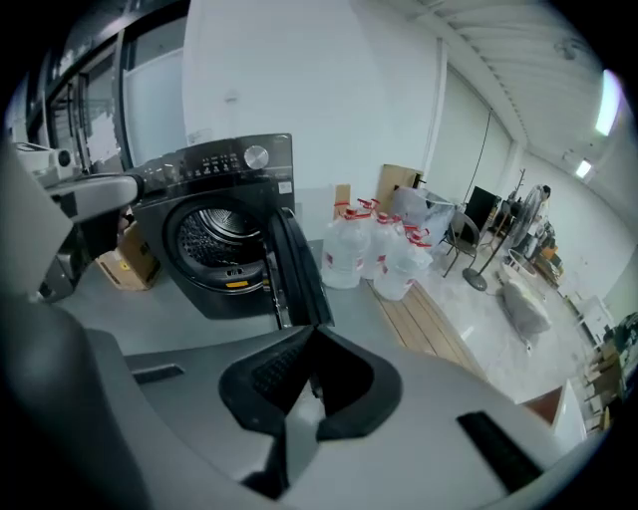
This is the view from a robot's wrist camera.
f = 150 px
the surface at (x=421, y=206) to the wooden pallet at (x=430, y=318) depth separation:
24.3 centimetres
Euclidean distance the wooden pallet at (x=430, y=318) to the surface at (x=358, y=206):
125.3 centimetres
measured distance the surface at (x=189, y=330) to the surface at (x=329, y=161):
164.8 centimetres
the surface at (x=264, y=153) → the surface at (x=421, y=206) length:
137.6 centimetres
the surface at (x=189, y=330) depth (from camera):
70.4 centimetres
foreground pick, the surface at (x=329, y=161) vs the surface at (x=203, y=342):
the surface at (x=203, y=342)
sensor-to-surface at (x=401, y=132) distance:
112.4 centimetres
